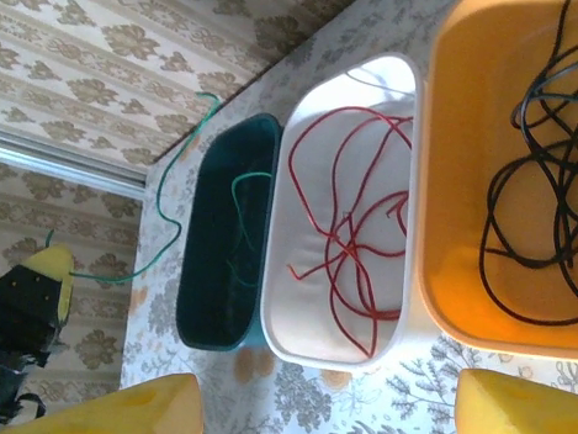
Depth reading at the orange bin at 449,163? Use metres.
~0.325m
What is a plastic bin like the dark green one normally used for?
Storing or sorting small items
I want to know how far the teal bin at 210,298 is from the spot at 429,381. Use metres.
~0.291m
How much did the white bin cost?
The photo can't tell me what the white bin cost.
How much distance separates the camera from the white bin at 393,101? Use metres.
~0.431m
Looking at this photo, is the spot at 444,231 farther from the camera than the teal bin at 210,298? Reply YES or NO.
NO
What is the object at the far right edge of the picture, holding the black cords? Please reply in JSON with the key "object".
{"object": "orange bin"}
